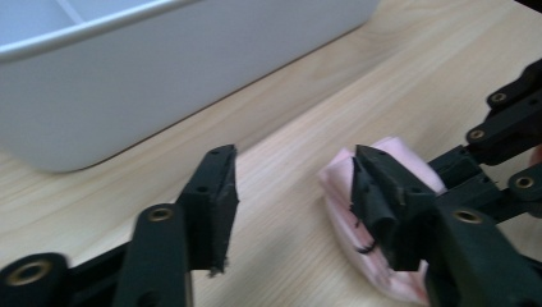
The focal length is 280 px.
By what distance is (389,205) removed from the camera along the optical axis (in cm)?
7.9

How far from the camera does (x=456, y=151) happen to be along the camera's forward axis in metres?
0.141

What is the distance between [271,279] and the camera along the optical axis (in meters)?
0.129

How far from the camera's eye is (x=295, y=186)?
157 millimetres

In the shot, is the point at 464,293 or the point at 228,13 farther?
the point at 228,13

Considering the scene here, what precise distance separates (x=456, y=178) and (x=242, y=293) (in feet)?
0.371

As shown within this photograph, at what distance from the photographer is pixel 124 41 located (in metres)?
0.105

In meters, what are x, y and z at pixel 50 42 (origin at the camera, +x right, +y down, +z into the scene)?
(-0.073, -0.037, 0.091)

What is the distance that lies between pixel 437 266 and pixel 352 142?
11.9cm

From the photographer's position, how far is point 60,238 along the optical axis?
5.04 inches

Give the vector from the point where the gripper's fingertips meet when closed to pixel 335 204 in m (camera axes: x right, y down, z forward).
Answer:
(0.024, 0.019, 0.030)

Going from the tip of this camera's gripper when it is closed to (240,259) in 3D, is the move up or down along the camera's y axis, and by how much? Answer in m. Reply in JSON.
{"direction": "down", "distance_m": 0.043}

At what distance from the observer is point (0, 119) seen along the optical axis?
103mm

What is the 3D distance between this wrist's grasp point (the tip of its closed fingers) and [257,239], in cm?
4.6

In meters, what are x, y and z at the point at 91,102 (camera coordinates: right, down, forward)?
(-0.076, -0.021, 0.117)

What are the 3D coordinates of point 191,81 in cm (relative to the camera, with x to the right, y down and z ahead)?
(-4.3, -3.9, 15.0)

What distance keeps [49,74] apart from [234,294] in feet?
0.373

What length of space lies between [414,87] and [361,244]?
14.6 cm

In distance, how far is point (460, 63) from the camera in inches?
9.62

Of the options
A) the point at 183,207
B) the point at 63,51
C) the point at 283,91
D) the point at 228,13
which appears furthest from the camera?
the point at 283,91

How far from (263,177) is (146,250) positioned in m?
0.103

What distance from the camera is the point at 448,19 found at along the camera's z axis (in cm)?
28.7

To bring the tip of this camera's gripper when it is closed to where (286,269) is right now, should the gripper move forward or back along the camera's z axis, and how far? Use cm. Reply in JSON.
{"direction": "forward", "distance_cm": 1.9}

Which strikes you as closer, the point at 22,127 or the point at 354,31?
the point at 22,127

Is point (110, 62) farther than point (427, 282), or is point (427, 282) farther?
point (110, 62)

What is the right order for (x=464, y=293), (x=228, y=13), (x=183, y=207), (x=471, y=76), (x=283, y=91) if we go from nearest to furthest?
(x=464, y=293) < (x=183, y=207) < (x=228, y=13) < (x=283, y=91) < (x=471, y=76)

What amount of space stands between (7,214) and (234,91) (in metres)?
0.136
